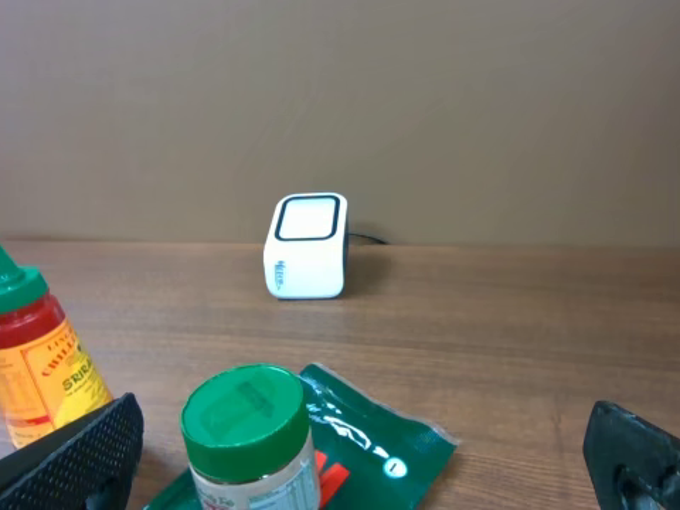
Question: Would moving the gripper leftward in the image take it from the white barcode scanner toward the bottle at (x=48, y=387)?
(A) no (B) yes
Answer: (B) yes

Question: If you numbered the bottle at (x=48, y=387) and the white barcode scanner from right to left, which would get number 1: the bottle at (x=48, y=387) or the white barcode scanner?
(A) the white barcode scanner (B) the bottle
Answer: (A) the white barcode scanner

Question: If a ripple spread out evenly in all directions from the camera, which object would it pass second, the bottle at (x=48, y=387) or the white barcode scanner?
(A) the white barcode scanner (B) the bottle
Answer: (A) the white barcode scanner

